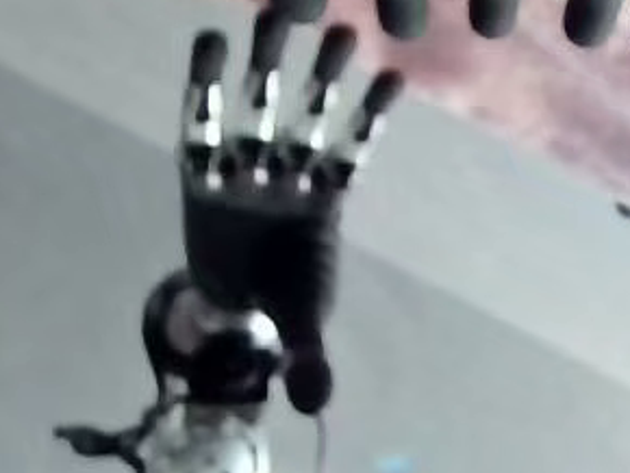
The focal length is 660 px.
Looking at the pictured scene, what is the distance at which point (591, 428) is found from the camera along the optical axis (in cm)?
92.9

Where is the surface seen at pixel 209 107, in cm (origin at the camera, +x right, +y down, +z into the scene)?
(-4.1, -5.2, 27.2)

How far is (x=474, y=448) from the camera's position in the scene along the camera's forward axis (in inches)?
36.42

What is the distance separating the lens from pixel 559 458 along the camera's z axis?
3.022ft

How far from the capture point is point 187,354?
1.115ft

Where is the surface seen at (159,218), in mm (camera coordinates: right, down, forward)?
(-215, -31, 997)

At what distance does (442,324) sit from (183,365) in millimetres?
664

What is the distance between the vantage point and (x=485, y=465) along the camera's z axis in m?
0.920

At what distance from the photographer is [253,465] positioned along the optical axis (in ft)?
1.181

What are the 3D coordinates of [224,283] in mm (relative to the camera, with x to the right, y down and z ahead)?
(-40, 20, 319)

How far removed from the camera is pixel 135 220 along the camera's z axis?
996 millimetres

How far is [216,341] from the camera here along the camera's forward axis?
0.333 metres

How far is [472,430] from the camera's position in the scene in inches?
36.58

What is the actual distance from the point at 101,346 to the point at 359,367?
341 millimetres
